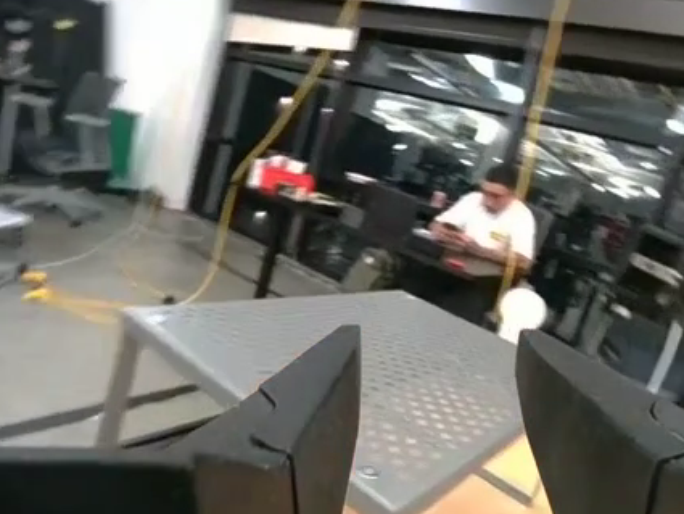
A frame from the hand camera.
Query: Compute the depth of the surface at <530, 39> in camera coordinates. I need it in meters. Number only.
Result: 2.85
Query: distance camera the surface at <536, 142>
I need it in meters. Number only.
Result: 2.94
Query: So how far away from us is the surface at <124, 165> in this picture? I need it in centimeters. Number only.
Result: 372
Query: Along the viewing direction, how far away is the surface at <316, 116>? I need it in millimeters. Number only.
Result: 3705
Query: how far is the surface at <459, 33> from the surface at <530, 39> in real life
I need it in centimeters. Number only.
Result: 43
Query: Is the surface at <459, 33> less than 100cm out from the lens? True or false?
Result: False.
